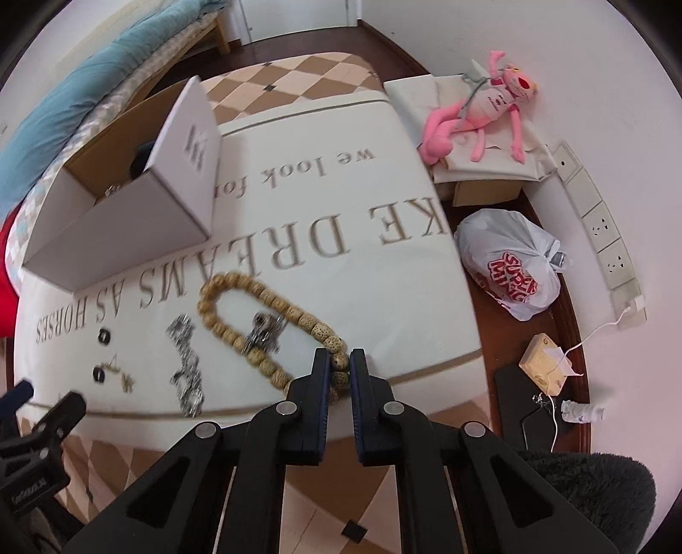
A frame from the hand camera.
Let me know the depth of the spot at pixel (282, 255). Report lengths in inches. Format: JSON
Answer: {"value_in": 5.9}
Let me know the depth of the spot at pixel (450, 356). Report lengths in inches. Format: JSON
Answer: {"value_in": 5.0}
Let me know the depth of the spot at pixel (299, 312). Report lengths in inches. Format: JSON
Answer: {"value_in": 5.4}
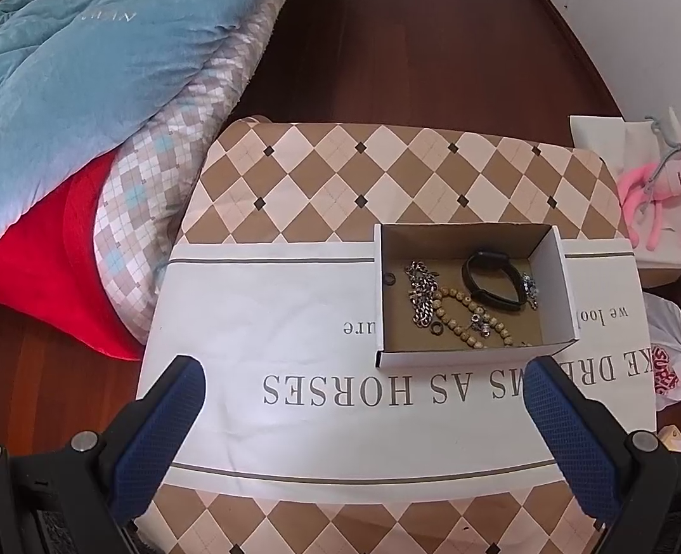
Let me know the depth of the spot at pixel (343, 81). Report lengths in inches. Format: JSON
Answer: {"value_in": 46.8}
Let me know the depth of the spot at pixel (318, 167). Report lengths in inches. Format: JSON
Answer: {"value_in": 18.5}
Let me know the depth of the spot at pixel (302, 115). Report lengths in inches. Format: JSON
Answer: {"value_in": 44.5}
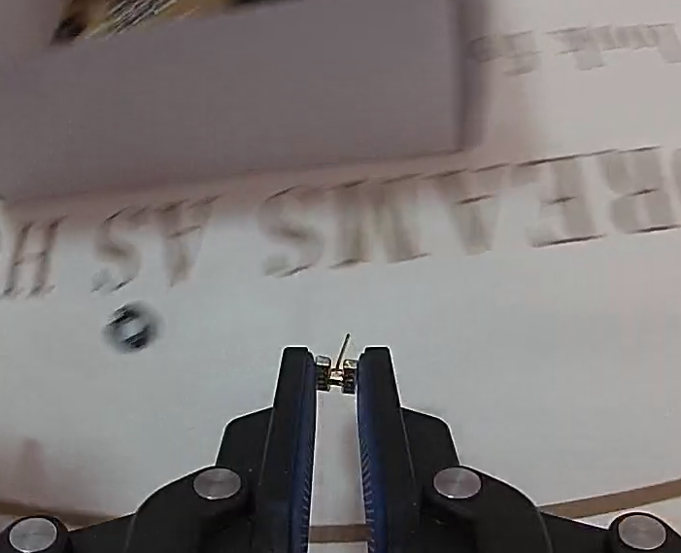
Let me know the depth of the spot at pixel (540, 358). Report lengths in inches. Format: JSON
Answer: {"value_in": 6.0}
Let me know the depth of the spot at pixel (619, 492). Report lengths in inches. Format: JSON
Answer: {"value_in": 5.3}
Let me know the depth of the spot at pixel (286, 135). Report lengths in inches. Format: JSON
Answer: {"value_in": 6.7}
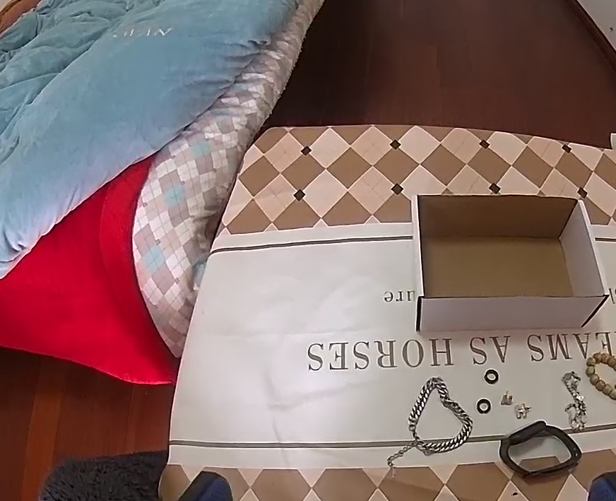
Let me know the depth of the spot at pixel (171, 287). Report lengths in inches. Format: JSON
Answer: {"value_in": 21.2}
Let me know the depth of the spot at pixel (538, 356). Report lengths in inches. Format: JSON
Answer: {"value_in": 14.6}
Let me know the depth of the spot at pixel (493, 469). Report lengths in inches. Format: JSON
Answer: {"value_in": 12.6}
